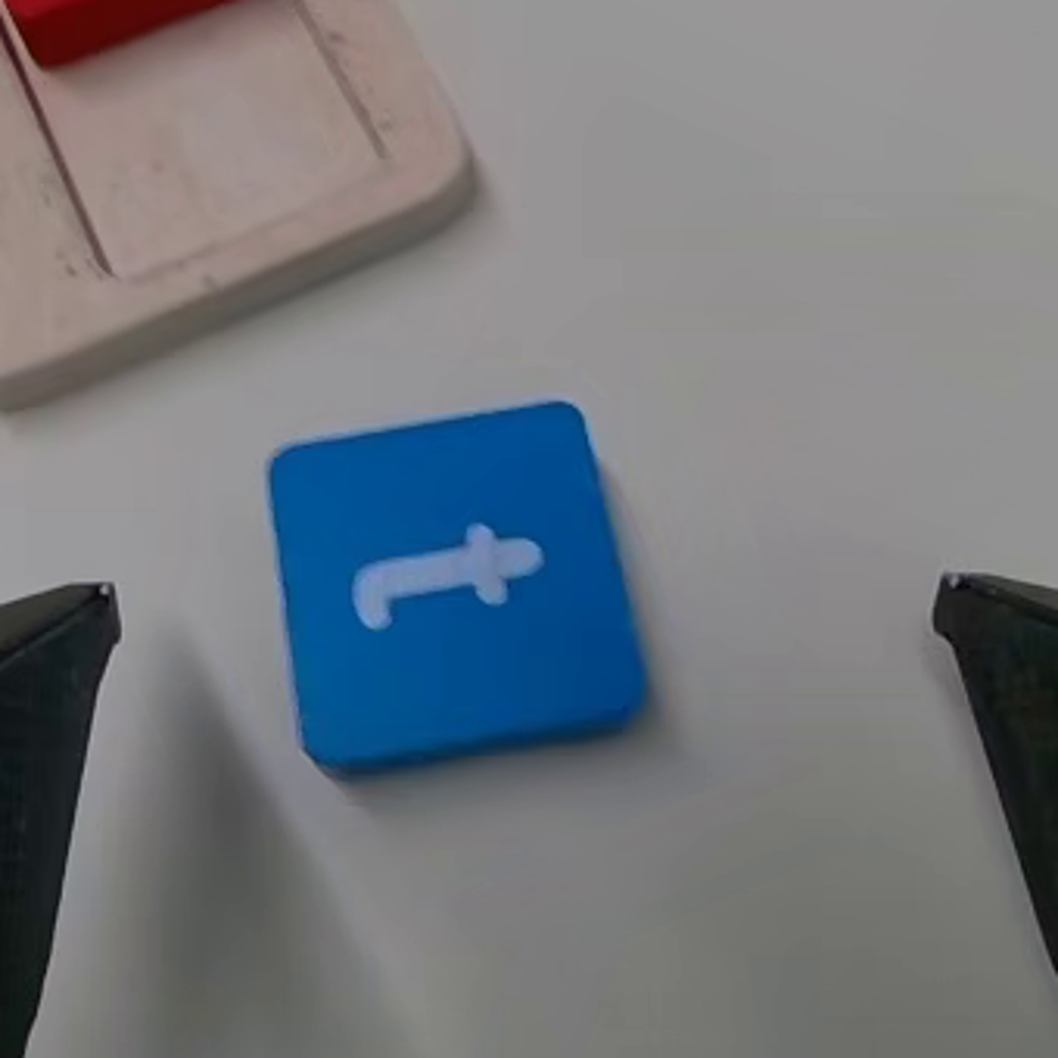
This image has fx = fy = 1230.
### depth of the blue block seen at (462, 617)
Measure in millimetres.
The blue block seen at (462, 617) sits about 115 millimetres away.

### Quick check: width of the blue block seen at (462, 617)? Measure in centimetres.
3.1 centimetres, roughly.

